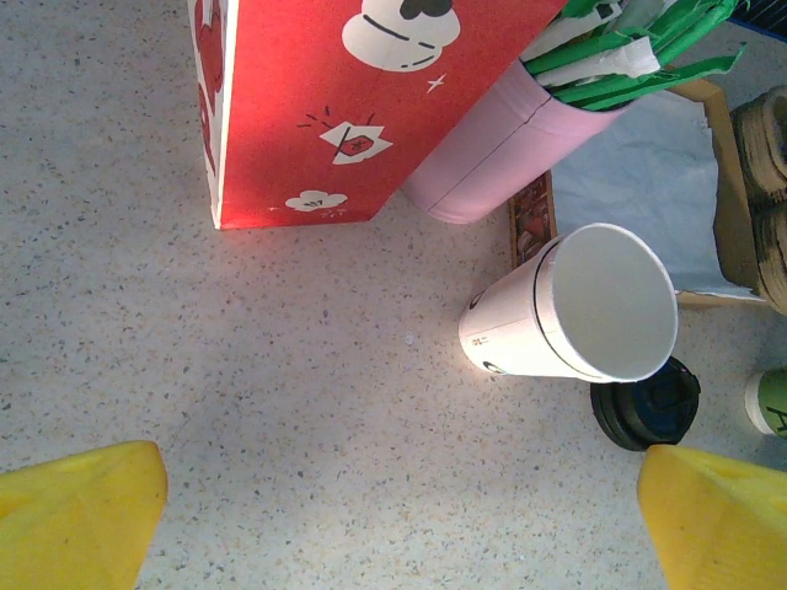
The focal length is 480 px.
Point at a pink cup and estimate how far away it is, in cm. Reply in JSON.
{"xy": [518, 132], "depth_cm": 26.3}
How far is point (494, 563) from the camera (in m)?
0.332
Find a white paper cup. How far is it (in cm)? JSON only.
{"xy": [585, 312], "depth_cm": 26.3}
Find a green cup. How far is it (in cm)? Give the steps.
Position in the image: (766, 387)
Opposite edges: (766, 373), (766, 433)
Apparent size = 433 - 373 = 60 px
Real size ≈ 5.5 cm
Depth = focal length × real size / apparent size = 480 × 5.5 / 60 = 44.0 cm
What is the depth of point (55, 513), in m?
0.066
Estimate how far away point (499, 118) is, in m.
0.262
